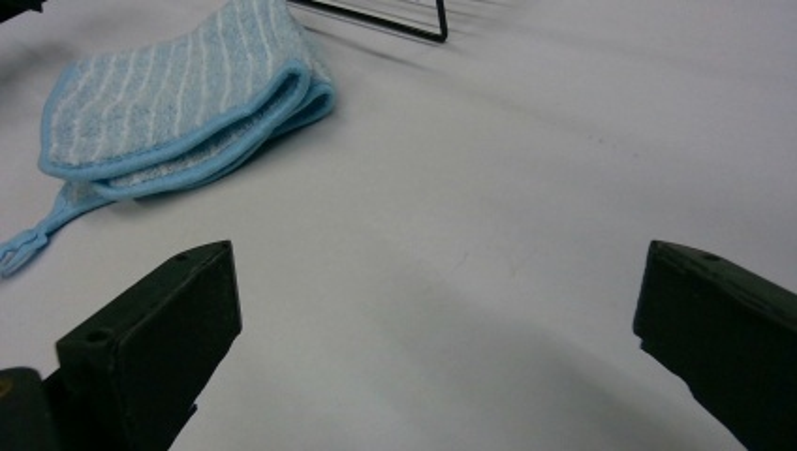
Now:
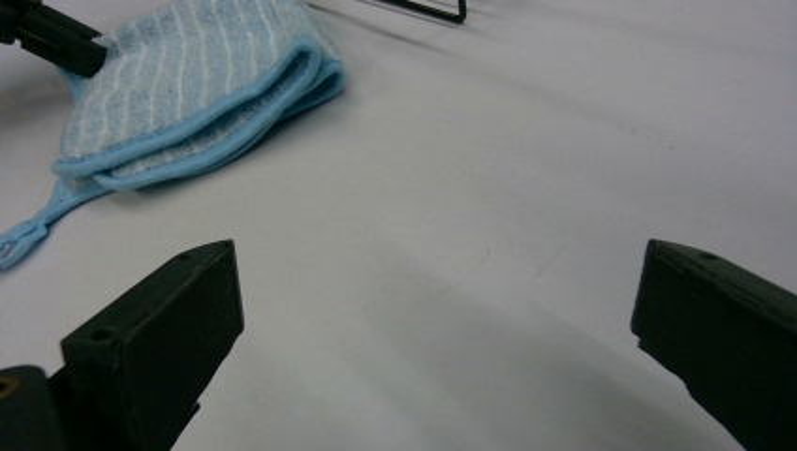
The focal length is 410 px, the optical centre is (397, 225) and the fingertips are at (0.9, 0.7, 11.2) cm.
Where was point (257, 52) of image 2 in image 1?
[254, 73]
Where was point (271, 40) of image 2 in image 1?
[269, 62]
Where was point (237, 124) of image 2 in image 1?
[230, 141]
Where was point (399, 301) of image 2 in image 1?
[383, 302]
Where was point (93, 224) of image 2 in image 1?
[92, 234]
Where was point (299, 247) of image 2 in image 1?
[290, 254]
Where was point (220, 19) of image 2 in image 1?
[224, 41]
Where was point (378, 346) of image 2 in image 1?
[365, 345]
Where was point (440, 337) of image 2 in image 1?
[424, 335]
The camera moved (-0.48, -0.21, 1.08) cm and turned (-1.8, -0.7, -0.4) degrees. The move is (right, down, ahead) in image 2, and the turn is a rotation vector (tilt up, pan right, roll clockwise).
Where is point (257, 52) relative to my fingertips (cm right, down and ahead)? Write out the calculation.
Same point in image 1: (254, 73)
Lens distortion: small
Without the rotation = (254, 73) rotated by (1.8, 0.7, 0.4) degrees = (259, 58)
Shift in y = 58 - 52 = 6 px, too small to triangulate
Depth by eye ≈ 21.5 cm
Right of the camera = (x - centre x) × depth / focal length = (257 - 397) × 21.5 / 410 = -7.3 cm
Down from the camera = (y - centre y) × depth / focal length = (52 - 225) × 21.5 / 410 = -9.1 cm
Offset = (right, down, depth) - fingertips = (-7.3, -9.1, 21.5) - (0.9, 0.7, 11.2) = (-8.2, -9.8, 10.3) cm
Between the fingers? no
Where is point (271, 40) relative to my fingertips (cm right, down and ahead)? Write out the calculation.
Same point in image 1: (269, 62)
Lens distortion: small
Without the rotation = (269, 62) rotated by (1.8, 0.7, 0.4) degrees = (274, 47)
Shift in y = 47 - 40 = 7 px, too small to triangulate
Depth by eye ≈ 21.7 cm
Right of the camera = (x - centre x) × depth / focal length = (271 - 397) × 21.7 / 410 = -6.7 cm
Down from the camera = (y - centre y) × depth / focal length = (40 - 225) × 21.7 / 410 = -9.8 cm
Offset = (right, down, depth) - fingertips = (-6.7, -9.8, 21.7) - (0.9, 0.7, 11.2) = (-7.6, -10.5, 10.5) cm
Between the fingers? no
